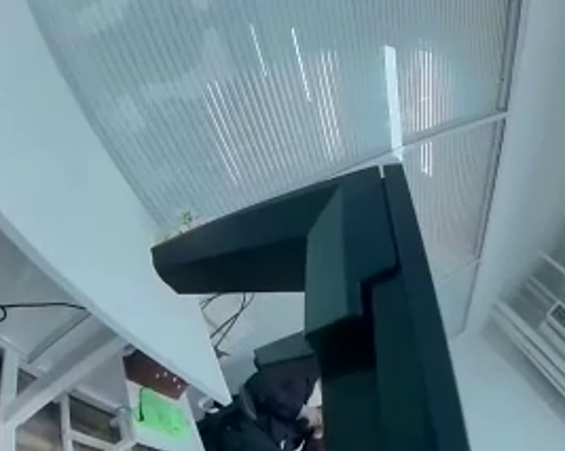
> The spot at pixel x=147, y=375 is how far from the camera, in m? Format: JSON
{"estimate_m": 1.094}
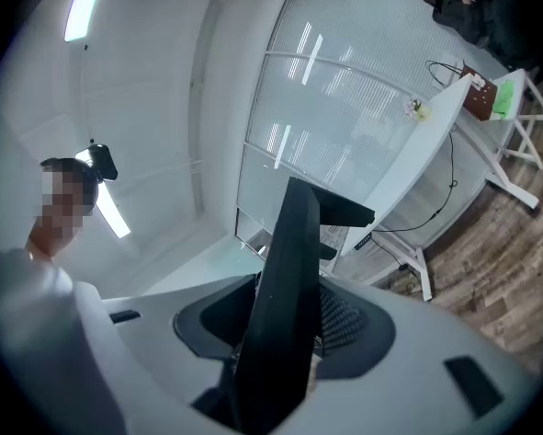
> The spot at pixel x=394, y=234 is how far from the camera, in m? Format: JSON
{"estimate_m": 1.029}
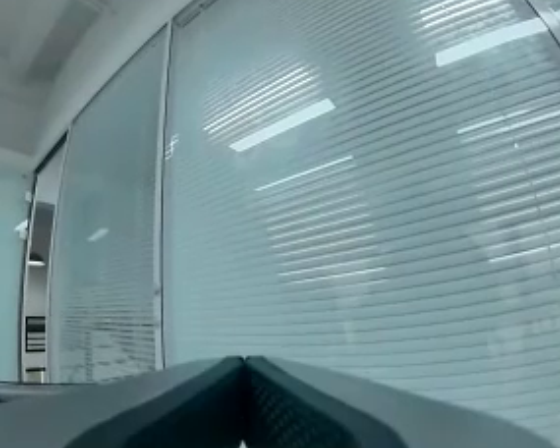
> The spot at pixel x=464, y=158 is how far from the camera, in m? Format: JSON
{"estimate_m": 0.487}
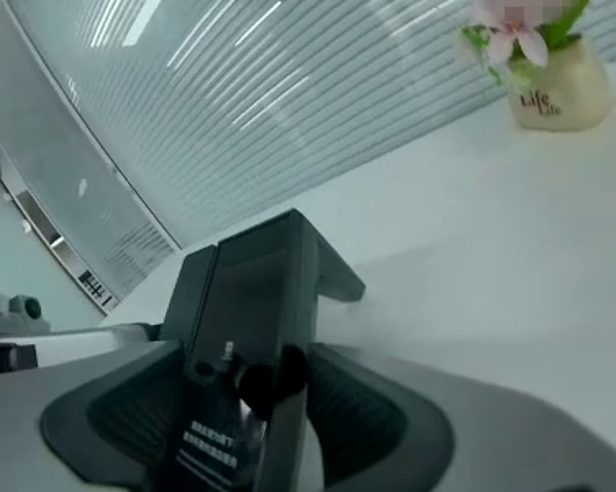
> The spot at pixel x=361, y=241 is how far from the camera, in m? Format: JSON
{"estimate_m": 0.291}
